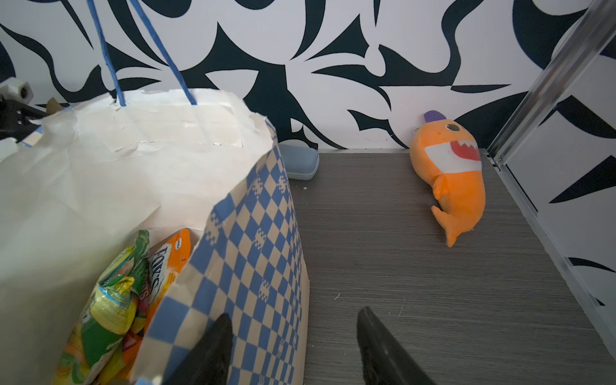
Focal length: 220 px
**Question:** Give me the depth of point [137, 296]. (Unit: centimetres)
**Answer:** 23.9 cm

**Question:** Give me the depth of point [143, 97]. (Unit: centimetres)
**Answer:** 19.1 cm

**Question:** Give me the depth of point [415, 174]. (Unit: centimetres)
**Answer:** 45.2 cm

**Question:** Give me the depth of point [389, 20]. (Unit: centimetres)
**Answer:** 36.2 cm

